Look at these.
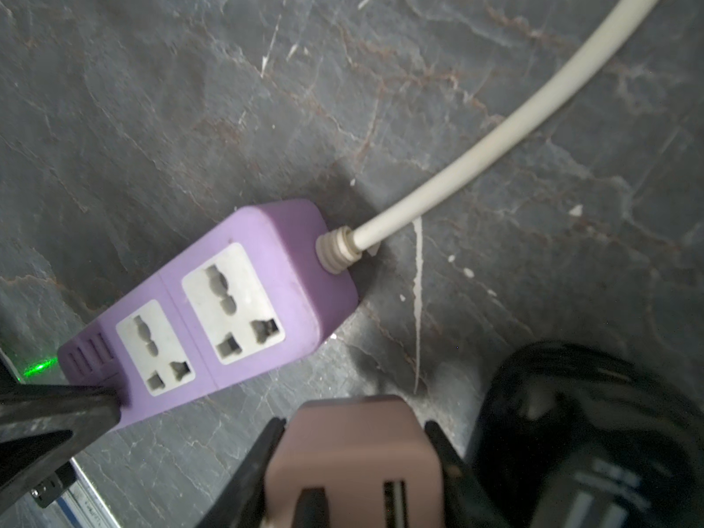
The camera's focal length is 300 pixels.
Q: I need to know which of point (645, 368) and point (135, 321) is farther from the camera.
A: Point (135, 321).
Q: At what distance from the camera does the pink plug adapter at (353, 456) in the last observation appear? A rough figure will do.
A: 67 millimetres.
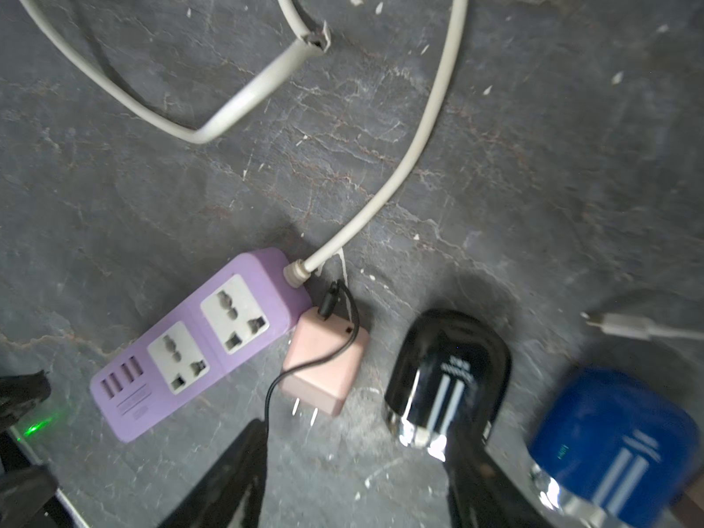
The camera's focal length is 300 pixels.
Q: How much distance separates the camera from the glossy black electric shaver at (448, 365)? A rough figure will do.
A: 141 millimetres.
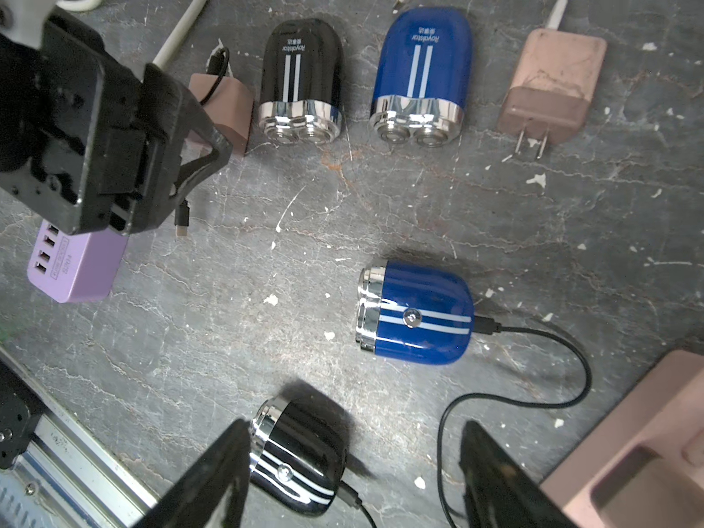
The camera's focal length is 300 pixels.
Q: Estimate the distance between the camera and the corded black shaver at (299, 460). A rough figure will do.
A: 193 millimetres.
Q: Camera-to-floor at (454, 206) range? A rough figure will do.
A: 198 millimetres.
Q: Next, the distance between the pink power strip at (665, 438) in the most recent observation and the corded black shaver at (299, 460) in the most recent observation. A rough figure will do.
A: 205 millimetres.
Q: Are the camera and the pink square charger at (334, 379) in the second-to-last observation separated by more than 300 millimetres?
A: No.
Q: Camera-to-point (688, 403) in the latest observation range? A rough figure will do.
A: 147 millimetres.
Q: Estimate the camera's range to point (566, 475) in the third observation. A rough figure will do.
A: 174 millimetres.
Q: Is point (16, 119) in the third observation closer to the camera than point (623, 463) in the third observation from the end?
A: No.
